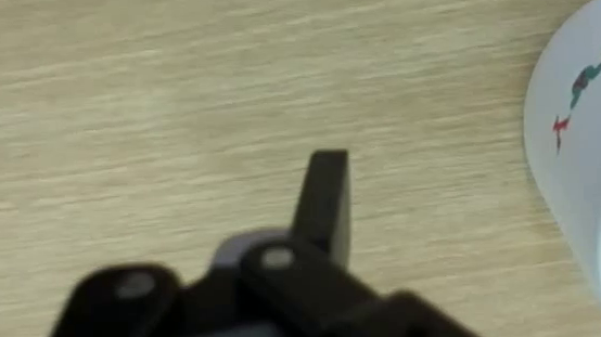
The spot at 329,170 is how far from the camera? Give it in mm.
145 millimetres
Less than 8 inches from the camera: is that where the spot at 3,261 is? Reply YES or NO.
NO
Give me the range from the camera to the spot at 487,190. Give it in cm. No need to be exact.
29 centimetres
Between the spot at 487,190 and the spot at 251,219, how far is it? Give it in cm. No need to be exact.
9 centimetres
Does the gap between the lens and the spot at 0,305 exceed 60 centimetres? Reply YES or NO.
NO
